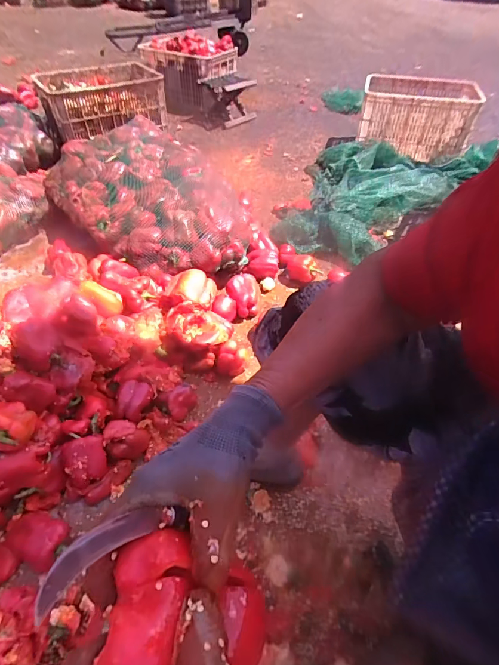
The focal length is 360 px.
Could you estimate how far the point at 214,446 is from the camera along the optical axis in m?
0.258

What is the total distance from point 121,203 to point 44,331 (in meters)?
0.548

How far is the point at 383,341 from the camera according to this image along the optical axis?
333 millimetres

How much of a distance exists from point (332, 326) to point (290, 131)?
2.256 metres

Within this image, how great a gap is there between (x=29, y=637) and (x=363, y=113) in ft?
7.103

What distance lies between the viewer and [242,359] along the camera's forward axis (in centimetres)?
87.5

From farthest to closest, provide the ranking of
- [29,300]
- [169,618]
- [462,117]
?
[462,117] > [29,300] > [169,618]

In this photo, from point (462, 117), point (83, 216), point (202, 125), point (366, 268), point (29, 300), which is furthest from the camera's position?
point (202, 125)

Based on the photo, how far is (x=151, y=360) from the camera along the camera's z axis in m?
0.865

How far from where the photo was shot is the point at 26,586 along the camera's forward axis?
60.0cm

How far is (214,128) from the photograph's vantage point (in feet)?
7.283

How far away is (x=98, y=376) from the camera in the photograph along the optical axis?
0.820 metres

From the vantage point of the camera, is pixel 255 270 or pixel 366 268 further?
pixel 255 270

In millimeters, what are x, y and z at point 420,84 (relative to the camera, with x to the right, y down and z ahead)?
(885, -1283, 1868)

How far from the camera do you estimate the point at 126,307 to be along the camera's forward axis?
929 mm

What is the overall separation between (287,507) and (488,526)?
442 millimetres

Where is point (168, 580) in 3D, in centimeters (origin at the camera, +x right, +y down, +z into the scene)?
(-5.0, 15.3, 22.3)

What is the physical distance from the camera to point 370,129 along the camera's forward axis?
1800 mm

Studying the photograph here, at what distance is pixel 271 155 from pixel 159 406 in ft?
5.159

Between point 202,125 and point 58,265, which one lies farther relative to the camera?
point 202,125

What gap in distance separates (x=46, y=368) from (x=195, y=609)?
0.690 m

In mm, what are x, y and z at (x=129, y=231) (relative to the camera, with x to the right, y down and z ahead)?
(-351, -295, 1058)

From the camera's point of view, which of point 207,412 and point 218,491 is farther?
point 207,412
